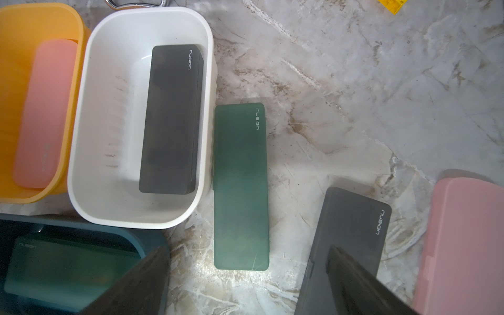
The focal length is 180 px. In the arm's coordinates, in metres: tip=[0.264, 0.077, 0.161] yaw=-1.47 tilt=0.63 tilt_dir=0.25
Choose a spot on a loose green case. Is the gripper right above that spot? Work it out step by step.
Loose green case: at (239, 188)
Spot straight below the gripper: (260, 217)
Gap right in the picture ≈ -0.026 m
Gap up in the picture ≈ 0.034 m
Picture right, in the arm's axes = (cos(yaw), sin(yaw)) = (cos(-1.47), sin(-1.47)) = (0.101, -0.995)
Picture up, in the arm's axes = (-sin(yaw), cos(yaw)) = (0.995, 0.101)
Move = gap right × picture right + gap up × picture up = -0.026 × (0.101, -0.995) + 0.034 × (0.995, 0.101) = (0.031, 0.029) m
Goal = tip + move = (0.264, 0.077) + (0.031, 0.029) = (0.295, 0.106) m
Distance to move = √(0.031² + 0.029²) = 0.042 m
Lined up (within 0.02 m)? 0.042 ≥ 0.02, so no
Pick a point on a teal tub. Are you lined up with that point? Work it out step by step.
Teal tub: at (82, 222)
Spot straight below the gripper: (260, 217)
Gap right in the picture ≈ -0.198 m
Gap up in the picture ≈ -0.003 m
Picture right, in the arm's axes = (cos(yaw), sin(yaw)) = (cos(-1.47), sin(-1.47)) = (0.101, -0.995)
Picture up, in the arm's axes = (-sin(yaw), cos(yaw)) = (0.995, 0.101)
Move = gap right × picture right + gap up × picture up = -0.198 × (0.101, -0.995) + (-0.003) × (0.995, 0.101) = (-0.023, 0.197) m
Goal = tip + move = (0.264, 0.077) + (-0.023, 0.197) = (0.241, 0.274) m
Distance to move = √((-0.023)² + 0.197²) = 0.198 m
Lined up (within 0.02 m)? 0.198 ≥ 0.02, so no
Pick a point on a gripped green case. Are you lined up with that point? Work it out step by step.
Gripped green case: at (62, 267)
Spot straight below the gripper: (260, 217)
Gap right in the picture ≈ -0.258 m
Gap up in the picture ≈ -0.062 m
Picture right, in the arm's axes = (cos(yaw), sin(yaw)) = (cos(-1.47), sin(-1.47)) = (0.101, -0.995)
Picture up, in the arm's axes = (-sin(yaw), cos(yaw)) = (0.995, 0.101)
Move = gap right × picture right + gap up × picture up = -0.258 × (0.101, -0.995) + (-0.062) × (0.995, 0.101) = (-0.088, 0.250) m
Goal = tip + move = (0.264, 0.077) + (-0.088, 0.250) = (0.176, 0.327) m
Distance to move = √((-0.088)² + 0.250²) = 0.265 m
Lined up (within 0.02 m)? 0.265 ≥ 0.02, so no
